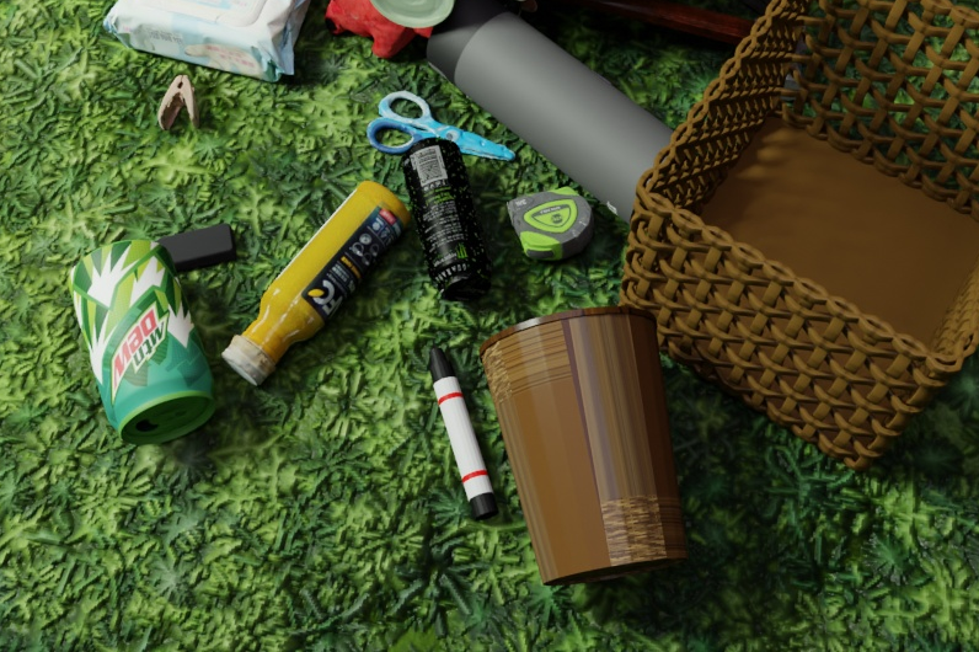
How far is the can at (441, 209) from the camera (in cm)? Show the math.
Edge pixels: (425, 139), (467, 300)
Real size ≈ 13.7 cm
Apparent size = sqrt((467 - 425)^2 + (300 - 139)^2) = 166 px
Focal length ≈ 1130 px
Depth = focal length * real size / apparent size = 1130 * 13.7 / 166 = 93.3 cm
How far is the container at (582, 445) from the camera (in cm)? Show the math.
Edge pixels: (564, 311), (617, 576)
Real size ≈ 19.0 cm
Apparent size = sqrt((617 - 564)^2 + (576 - 311)^2) = 270 px
Depth = focal length * real size / apparent size = 1130 * 19.0 / 270 = 79.5 cm
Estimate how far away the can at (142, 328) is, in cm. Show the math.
Edge pixels: (112, 243), (172, 439)
Real size ≈ 16.0 cm
Apparent size = sqrt((172 - 112)^2 + (439 - 243)^2) = 205 px
Depth = focal length * real size / apparent size = 1130 * 16.0 / 205 = 88.2 cm
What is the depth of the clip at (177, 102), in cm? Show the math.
Edge pixels: (185, 74), (163, 129)
Real size ≈ 5.4 cm
Apparent size = sqrt((185 - 163)^2 + (129 - 74)^2) = 59 px
Depth = focal length * real size / apparent size = 1130 * 5.4 / 59 = 103.4 cm
